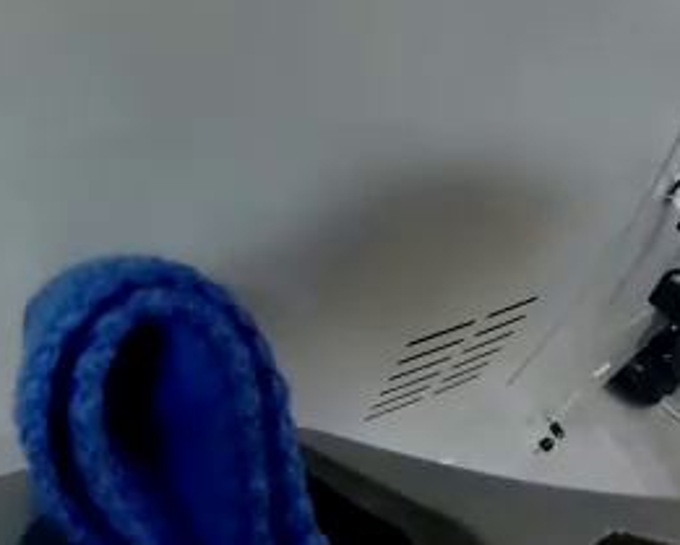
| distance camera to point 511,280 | 143 mm |
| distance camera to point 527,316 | 179 mm |
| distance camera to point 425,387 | 180 mm |
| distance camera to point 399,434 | 219 mm |
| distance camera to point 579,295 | 200 mm |
